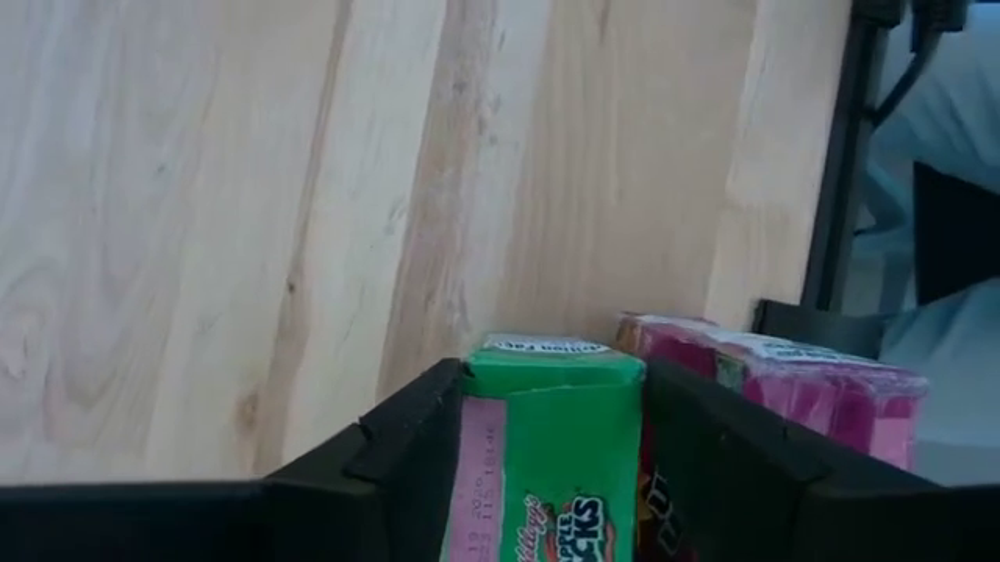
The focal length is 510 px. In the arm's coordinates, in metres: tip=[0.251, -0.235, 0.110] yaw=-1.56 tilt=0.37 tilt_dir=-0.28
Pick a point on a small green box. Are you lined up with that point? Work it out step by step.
Small green box: pixel (550, 437)
Going straight down, the gripper lands at: (550, 374)
Offset right in the image: about -0.001 m
Offset up in the image: about -0.012 m
Image right, in the arm's axes = (cos(yaw), sin(yaw)) = (cos(-1.56), sin(-1.56)) = (0.011, -1.000)
Image up, in the arm's axes = (-sin(yaw), cos(yaw)) = (1.000, 0.011)
Move = offset right * image right + offset up * image up = -0.001 * (0.011, -1.000) + (-0.012) * (1.000, 0.011) = (-0.012, 0.001) m
New position = tip + move = (0.251, -0.235) + (-0.012, 0.001) = (0.239, -0.234) m
Length of the move = sqrt((-0.012)^2 + 0.001^2) = 0.012 m
Lined up (within 0.02 m)? 0.012 < 0.02, so yes
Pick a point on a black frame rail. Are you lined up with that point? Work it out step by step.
Black frame rail: pixel (836, 149)
Going straight down, the gripper lands at: (550, 374)
Offset right in the image: about 0.159 m
Offset up in the image: about 0.084 m
Image right, in the arm's axes = (cos(yaw), sin(yaw)) = (cos(-1.56), sin(-1.56)) = (0.011, -1.000)
Image up, in the arm's axes = (-sin(yaw), cos(yaw)) = (1.000, 0.011)
Move = offset right * image right + offset up * image up = 0.159 * (0.011, -1.000) + 0.084 * (1.000, 0.011) = (0.086, -0.158) m
New position = tip + move = (0.251, -0.235) + (0.086, -0.158) = (0.337, -0.393) m
Length of the move = sqrt(0.086^2 + (-0.158)^2) = 0.180 m
Lined up (within 0.02 m)? 0.180 >= 0.02, so no
